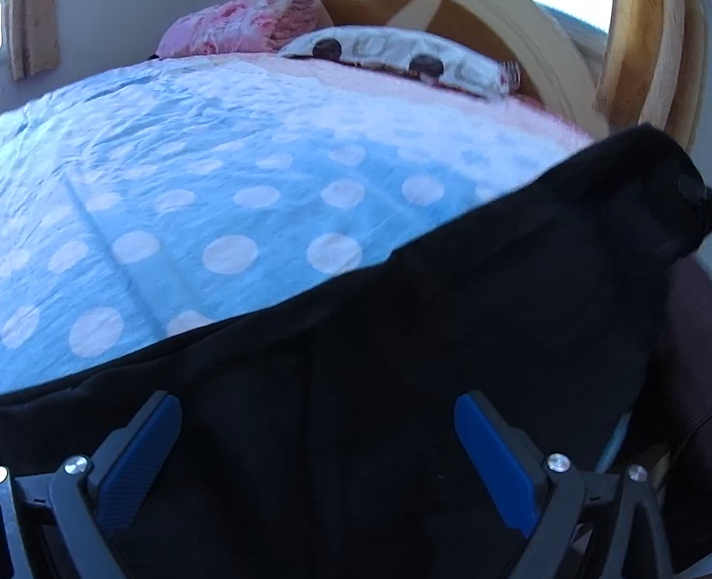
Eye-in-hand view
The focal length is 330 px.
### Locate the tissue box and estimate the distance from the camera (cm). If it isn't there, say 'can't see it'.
can't see it

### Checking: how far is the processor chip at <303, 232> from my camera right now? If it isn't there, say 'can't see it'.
can't see it

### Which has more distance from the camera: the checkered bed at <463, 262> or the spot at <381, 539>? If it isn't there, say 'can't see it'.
can't see it

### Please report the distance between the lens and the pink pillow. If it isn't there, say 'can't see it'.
Somewhere near 76.2 centimeters.

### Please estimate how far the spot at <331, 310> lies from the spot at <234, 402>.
approx 5.6 centimeters

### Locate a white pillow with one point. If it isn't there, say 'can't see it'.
<402, 51>

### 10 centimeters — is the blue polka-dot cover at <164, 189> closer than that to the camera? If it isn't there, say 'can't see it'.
No.

